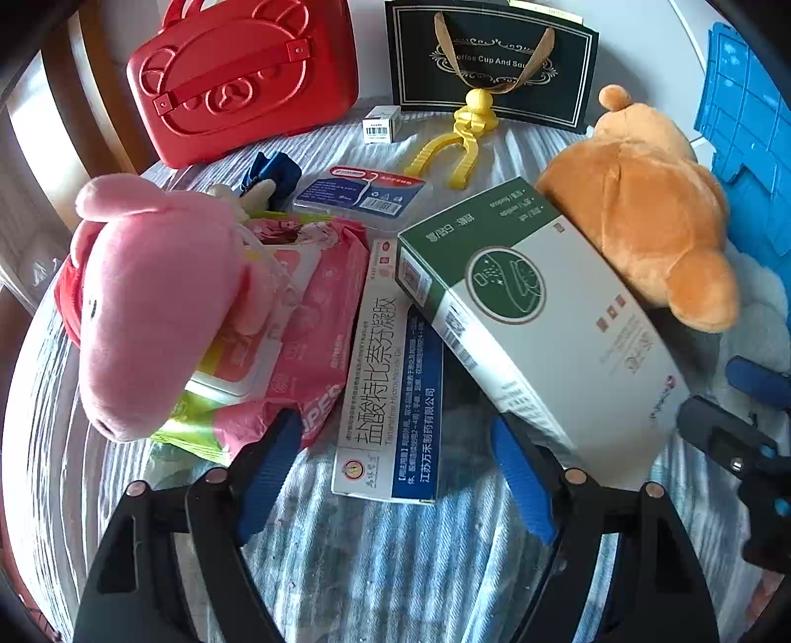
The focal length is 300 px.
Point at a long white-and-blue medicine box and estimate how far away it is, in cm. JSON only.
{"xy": [391, 387], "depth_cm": 12.0}
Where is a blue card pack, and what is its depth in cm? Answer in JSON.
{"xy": [365, 194], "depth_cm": 17.6}
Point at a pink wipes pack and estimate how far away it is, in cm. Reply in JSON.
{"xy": [307, 335], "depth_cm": 12.4}
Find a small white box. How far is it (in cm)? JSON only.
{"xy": [380, 123], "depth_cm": 26.5}
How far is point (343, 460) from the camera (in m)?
0.107
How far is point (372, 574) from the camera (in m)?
0.100
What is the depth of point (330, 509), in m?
0.117
